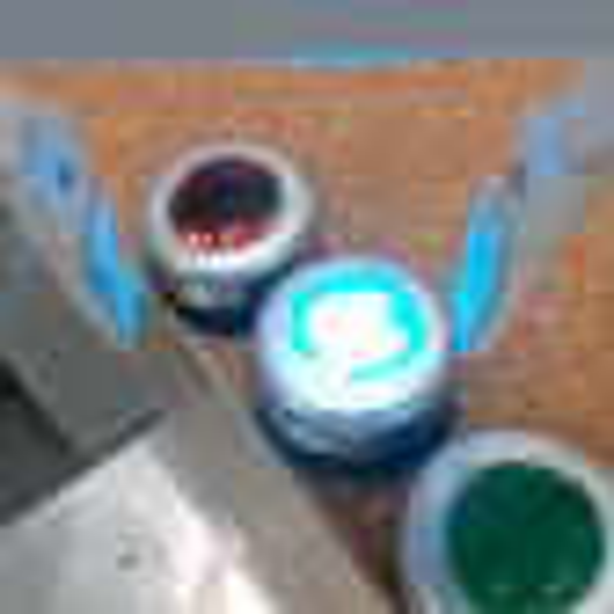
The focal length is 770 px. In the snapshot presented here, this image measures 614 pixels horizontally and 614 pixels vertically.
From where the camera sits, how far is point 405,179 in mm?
334

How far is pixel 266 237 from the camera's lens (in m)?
0.274

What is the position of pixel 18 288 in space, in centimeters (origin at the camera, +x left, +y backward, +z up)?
(48.7, -127.2, 3.2)

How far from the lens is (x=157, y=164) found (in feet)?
1.158

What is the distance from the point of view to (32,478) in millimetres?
1717

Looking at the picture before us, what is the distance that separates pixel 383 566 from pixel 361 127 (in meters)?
0.198

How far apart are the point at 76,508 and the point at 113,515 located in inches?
1.50

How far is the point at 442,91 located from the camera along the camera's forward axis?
1.187 feet

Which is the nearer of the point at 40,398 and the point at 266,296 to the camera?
the point at 266,296

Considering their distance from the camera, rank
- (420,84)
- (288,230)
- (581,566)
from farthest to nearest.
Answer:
(420,84), (288,230), (581,566)

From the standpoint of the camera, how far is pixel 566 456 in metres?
0.222

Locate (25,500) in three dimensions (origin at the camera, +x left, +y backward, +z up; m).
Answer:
(0.632, -1.697, -0.422)

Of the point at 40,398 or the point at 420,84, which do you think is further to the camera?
the point at 40,398

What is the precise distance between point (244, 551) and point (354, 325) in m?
0.513

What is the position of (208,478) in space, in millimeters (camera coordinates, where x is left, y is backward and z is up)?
(97, -703, -156)

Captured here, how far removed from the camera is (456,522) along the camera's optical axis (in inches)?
8.40

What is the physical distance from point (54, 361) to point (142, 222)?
1223 mm

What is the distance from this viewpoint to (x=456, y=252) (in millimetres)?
310

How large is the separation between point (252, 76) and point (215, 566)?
47.5 cm

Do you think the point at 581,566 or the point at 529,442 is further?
the point at 529,442

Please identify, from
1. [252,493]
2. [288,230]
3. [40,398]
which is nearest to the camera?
[288,230]

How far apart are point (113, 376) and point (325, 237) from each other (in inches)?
51.93

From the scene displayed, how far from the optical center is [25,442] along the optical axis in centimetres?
177.2
